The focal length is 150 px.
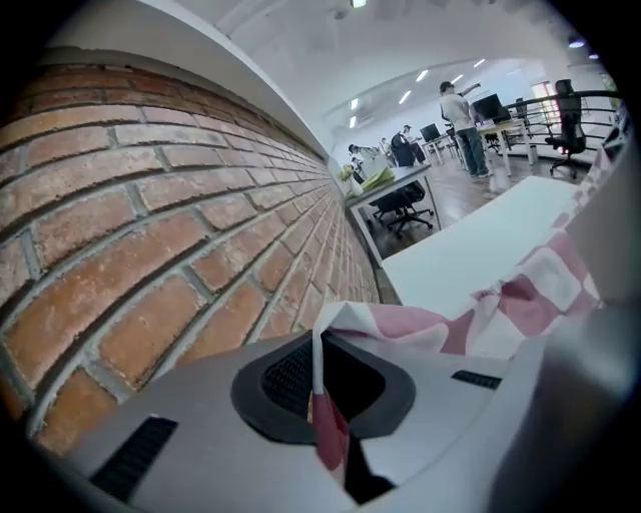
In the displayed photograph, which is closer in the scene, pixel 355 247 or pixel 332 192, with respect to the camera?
pixel 355 247

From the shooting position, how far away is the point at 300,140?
1060mm

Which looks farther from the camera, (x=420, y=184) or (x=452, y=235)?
(x=420, y=184)

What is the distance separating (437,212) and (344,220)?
0.880 m

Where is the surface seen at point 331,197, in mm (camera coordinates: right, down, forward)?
(95, -452, 1097)

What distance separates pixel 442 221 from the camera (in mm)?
1152

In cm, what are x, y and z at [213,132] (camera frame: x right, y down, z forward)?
(-22.7, -27.1, 23.2)

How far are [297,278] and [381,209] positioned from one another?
1831mm

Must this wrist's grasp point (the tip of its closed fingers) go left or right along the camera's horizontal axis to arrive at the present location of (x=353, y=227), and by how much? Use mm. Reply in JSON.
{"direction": "right", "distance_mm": 324}

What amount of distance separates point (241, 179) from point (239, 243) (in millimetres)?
155

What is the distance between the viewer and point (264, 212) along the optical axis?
0.962 ft

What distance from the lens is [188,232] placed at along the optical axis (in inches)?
5.57

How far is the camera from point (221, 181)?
0.709 feet

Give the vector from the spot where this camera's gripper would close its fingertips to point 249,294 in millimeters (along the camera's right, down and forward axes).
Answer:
(-98, -5, 75)

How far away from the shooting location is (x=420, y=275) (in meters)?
0.257

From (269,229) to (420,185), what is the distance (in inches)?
72.89

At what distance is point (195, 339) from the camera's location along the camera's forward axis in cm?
10.7

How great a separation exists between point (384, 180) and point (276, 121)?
1.035m

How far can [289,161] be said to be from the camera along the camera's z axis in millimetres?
608

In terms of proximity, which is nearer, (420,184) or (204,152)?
(204,152)

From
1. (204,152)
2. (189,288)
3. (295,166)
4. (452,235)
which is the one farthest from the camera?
(295,166)

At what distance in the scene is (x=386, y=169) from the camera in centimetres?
118.6

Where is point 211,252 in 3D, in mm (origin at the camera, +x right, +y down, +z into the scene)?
(-129, -5, 160)

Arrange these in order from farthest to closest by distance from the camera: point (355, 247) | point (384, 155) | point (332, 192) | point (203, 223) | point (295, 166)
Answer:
point (384, 155) > point (332, 192) > point (355, 247) > point (295, 166) > point (203, 223)

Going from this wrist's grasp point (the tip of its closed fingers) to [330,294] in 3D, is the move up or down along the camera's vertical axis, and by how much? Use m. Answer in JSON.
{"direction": "down", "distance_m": 0.044}

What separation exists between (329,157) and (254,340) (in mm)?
2734

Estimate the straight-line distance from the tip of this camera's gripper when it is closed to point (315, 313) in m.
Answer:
0.198
